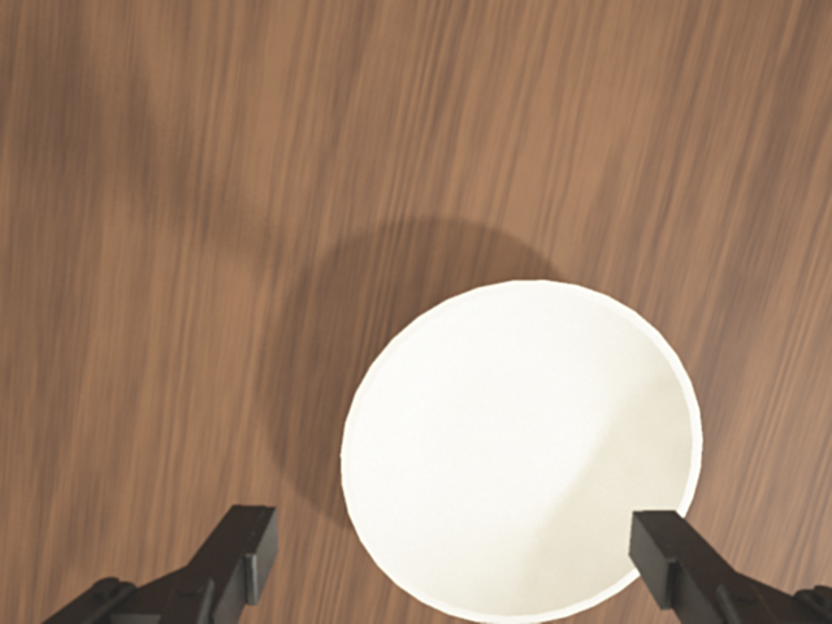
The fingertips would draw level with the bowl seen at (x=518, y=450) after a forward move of 0.080 metres.
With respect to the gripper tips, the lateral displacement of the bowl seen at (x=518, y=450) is 0.029 metres right.
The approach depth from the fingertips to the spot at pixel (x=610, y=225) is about 0.088 metres.
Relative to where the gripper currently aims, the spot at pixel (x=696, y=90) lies 0.089 metres right and 0.114 metres up.
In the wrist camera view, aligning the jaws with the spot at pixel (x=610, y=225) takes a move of 0.061 metres right and 0.067 metres up.
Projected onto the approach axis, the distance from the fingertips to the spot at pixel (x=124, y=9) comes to 0.078 metres.
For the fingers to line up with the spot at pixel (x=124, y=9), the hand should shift 0.103 metres left.
